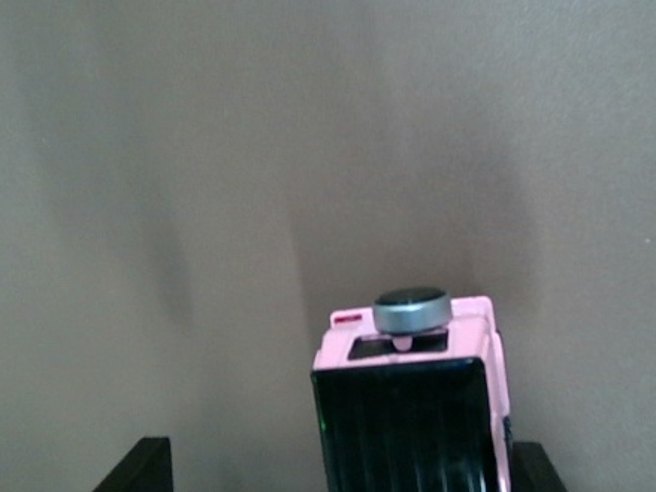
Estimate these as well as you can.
<question>I'd like the distance from the camera to the round grey spare wheel located at x=411, y=311.
A) 0.143 m
B) 0.086 m</question>
<answer>A) 0.143 m</answer>
<question>Is distance camera to pixel x=257, y=220 smaller than 0.08 m?
A) No
B) Yes</question>
<answer>A) No</answer>
<question>Need depth of the black ribbed roof panel located at x=419, y=459 from the camera.
A) 0.462 m
B) 0.249 m
C) 0.135 m</question>
<answer>C) 0.135 m</answer>
